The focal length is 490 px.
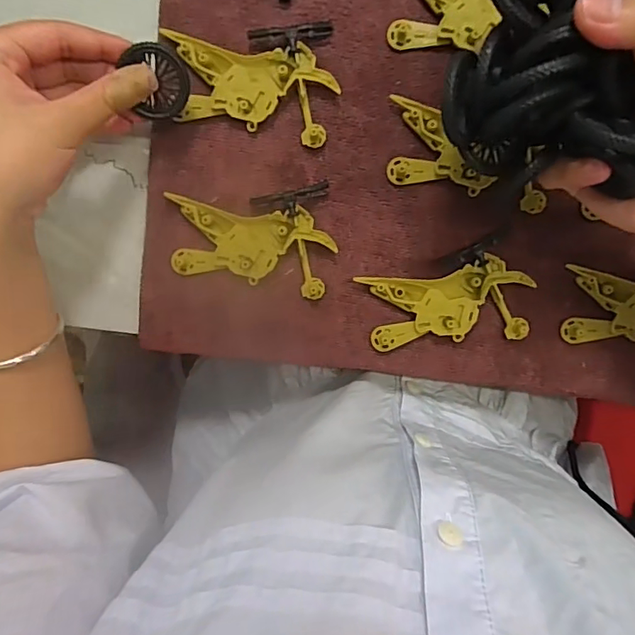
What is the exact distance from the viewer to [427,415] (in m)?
0.339

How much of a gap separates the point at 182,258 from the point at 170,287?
0.021 metres

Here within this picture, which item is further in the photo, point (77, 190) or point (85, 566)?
point (77, 190)

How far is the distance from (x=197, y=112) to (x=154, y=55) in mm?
42

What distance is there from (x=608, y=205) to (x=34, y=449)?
0.335 m

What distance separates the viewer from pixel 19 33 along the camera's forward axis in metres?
0.234

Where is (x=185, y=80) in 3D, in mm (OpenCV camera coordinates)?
(-73, -131, 273)

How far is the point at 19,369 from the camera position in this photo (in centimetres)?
27.3

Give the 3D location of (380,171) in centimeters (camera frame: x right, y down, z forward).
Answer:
(3.9, -9.0, 30.5)

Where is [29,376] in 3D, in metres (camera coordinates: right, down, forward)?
(-0.162, 0.033, 0.278)

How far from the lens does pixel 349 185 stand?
30.6 cm

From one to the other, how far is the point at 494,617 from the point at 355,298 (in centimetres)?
18.4

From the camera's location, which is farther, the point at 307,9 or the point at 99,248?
the point at 99,248

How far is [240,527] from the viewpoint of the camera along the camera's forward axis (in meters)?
0.214

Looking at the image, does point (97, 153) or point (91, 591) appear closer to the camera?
point (91, 591)

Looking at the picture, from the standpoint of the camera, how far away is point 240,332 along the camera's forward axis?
0.325m

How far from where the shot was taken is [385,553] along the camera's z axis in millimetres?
206

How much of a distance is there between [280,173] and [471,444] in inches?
8.44

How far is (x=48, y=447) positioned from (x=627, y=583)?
11.94 inches

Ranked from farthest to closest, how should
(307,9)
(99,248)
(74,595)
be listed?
(99,248), (307,9), (74,595)

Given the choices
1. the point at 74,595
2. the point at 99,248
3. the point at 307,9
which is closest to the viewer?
the point at 74,595

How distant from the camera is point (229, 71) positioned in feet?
0.958

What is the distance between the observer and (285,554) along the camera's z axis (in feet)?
0.652
